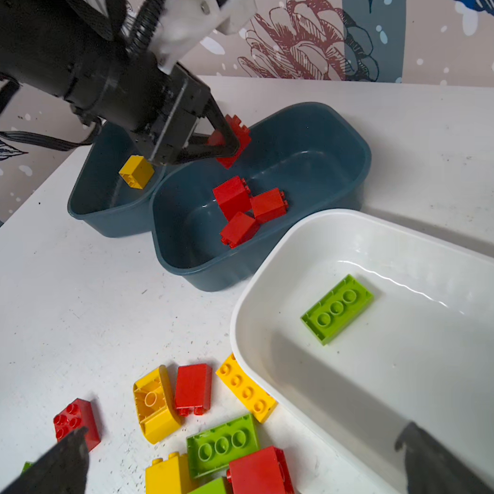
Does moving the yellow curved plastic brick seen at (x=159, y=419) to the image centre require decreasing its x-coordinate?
no
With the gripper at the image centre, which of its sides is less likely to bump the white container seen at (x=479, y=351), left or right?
left
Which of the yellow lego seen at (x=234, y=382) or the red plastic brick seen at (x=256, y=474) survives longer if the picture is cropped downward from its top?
the red plastic brick
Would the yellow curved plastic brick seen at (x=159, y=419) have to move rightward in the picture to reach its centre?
yes
